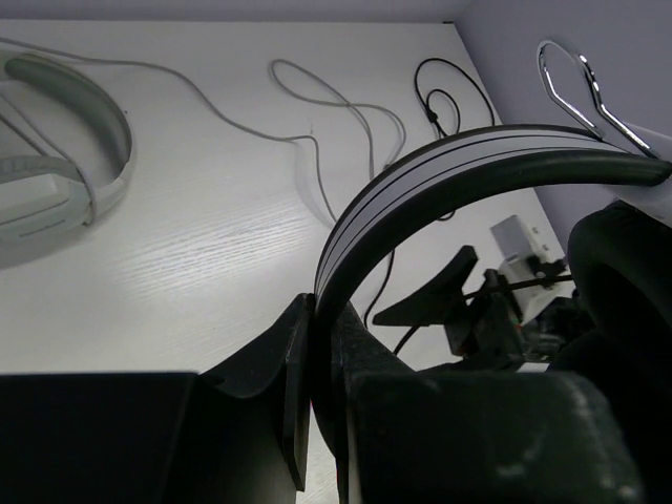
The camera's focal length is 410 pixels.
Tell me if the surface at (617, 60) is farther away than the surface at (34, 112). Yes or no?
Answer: Yes
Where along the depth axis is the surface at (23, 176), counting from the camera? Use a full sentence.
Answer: In camera coordinates, the surface at (23, 176) has a depth of 13.4 inches.
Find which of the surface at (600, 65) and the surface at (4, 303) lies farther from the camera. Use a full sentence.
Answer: In terms of distance to the camera, between the surface at (600, 65) and the surface at (4, 303) the larger belongs to the surface at (600, 65).
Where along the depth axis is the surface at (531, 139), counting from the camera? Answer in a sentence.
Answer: The camera's distance to the surface at (531, 139) comes out to 4.0 inches.
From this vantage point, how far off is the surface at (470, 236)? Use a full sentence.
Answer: The distance between the lens and the surface at (470, 236) is 27.8 inches.
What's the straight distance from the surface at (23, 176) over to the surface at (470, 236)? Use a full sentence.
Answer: The straight-line distance between the surface at (23, 176) and the surface at (470, 236) is 24.2 inches.
